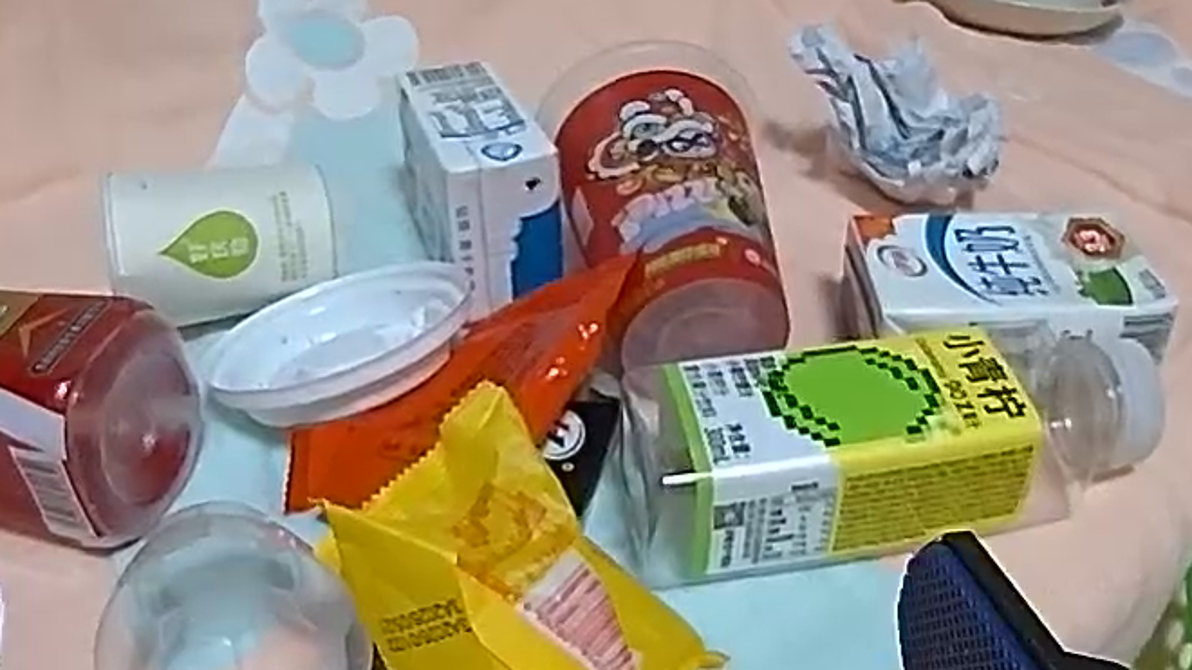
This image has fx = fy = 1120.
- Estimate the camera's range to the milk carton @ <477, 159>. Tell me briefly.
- The depth is 38.5 cm.
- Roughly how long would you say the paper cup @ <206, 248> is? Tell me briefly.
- 8.4 cm or so.
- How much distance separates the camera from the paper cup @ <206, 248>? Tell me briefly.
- Somewhere near 39.3 cm.
